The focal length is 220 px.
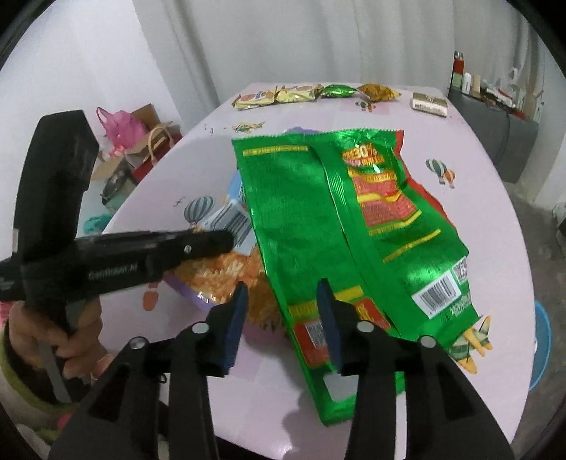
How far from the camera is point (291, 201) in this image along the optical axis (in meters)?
0.157

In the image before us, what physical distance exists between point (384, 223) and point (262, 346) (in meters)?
0.131

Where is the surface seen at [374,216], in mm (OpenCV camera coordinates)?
(76, -13, 162)

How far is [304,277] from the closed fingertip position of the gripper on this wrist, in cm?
2.0

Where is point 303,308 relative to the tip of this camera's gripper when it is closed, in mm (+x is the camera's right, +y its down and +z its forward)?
(14, 11, 2)

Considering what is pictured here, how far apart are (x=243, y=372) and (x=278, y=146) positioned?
0.172m

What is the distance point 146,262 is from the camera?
8.8cm

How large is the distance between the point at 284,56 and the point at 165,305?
99.9 centimetres

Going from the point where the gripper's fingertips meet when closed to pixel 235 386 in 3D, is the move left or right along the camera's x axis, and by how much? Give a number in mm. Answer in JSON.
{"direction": "left", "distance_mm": 31}

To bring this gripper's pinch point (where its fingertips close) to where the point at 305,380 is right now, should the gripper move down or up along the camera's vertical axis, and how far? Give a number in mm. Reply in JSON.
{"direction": "down", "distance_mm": 59}

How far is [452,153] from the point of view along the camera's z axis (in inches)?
8.59

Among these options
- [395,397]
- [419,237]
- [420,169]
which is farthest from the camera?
[420,169]

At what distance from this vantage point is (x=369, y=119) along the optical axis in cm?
29.8

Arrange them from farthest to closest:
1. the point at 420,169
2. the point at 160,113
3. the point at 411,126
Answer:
the point at 160,113 → the point at 411,126 → the point at 420,169

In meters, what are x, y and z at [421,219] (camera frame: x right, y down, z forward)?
(0.120, -0.011, 0.157)

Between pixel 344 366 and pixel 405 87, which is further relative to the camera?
pixel 405 87

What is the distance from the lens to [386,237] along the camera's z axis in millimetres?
155

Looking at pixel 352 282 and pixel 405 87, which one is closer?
pixel 352 282

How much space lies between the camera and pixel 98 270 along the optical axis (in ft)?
0.216

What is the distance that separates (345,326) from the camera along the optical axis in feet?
0.250

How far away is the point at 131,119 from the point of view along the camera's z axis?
2.849ft

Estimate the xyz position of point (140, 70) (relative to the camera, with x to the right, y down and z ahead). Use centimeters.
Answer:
(-72.9, -84.6, 71.5)

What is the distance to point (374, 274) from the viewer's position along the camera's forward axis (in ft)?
0.468

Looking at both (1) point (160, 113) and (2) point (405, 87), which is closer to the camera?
(2) point (405, 87)

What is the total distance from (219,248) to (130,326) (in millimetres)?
133

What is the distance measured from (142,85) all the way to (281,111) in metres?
1.030

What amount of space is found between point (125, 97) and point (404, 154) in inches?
56.07
